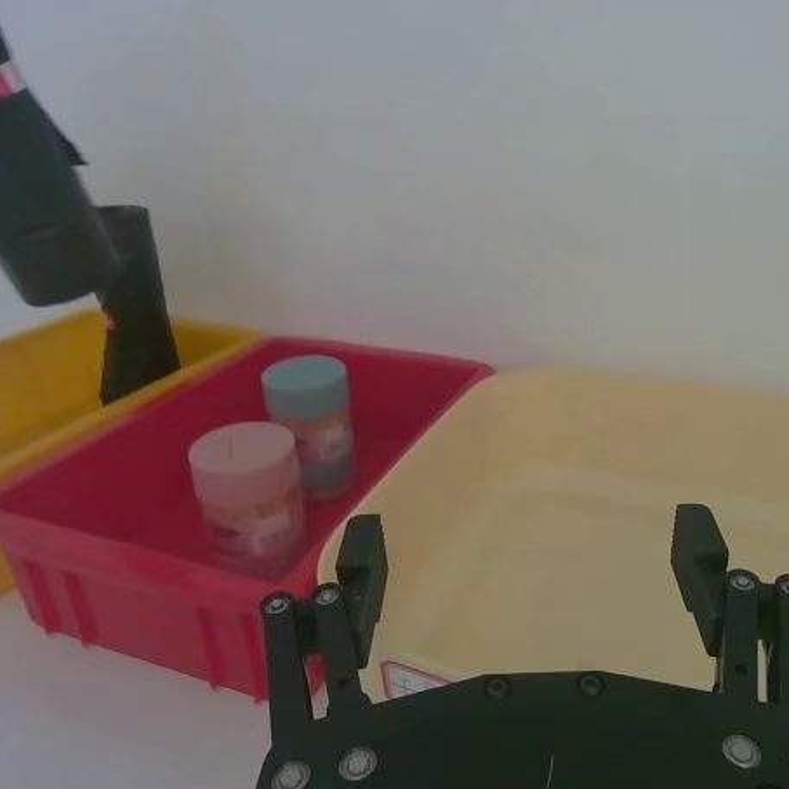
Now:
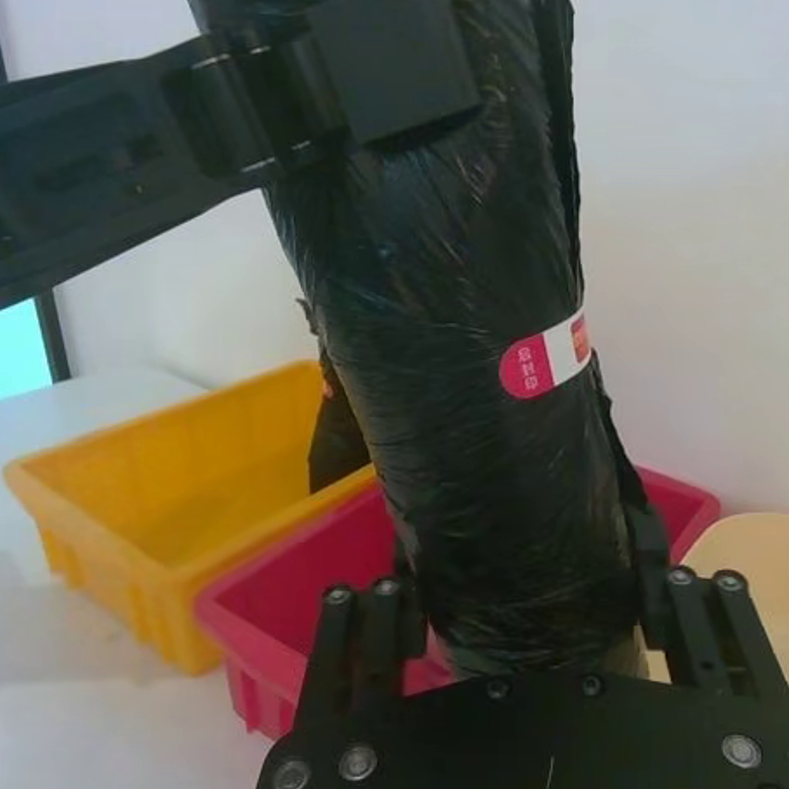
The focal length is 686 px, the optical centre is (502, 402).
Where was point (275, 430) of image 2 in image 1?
[66, 378]
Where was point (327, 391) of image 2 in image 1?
[109, 324]
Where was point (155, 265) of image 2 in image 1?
out of view
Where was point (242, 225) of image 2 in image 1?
out of view
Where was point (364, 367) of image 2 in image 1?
moved
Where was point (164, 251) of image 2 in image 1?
out of view
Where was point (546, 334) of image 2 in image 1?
moved
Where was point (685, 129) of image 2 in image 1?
[406, 24]
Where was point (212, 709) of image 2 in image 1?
[10, 623]
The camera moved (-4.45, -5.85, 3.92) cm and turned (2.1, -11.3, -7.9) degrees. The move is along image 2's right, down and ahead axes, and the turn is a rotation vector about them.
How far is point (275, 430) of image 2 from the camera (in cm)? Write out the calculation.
Match in image 1: (66, 378)
Lens distortion: small
With the camera's turn undone = (66, 378) rotated by (-2.1, 11.3, 7.9) degrees = (242, 359)
Parallax in y = 359 − 430 = -71 px
Pixels from centre = 359 − 402 = -43 px
Depth = (focal length × move down − pixels from centre × move ahead) / parallax = (686 × (-5.85) − (-43) × 3.92) / (-71) = (-4013.1 − (-168.56)) / (-71) = -3844.54 / (-71) = 54.1 cm
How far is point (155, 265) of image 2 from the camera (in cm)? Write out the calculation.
Match in image 1: out of view, so can't triangulate
Depth by eye ≈ 67.2 cm
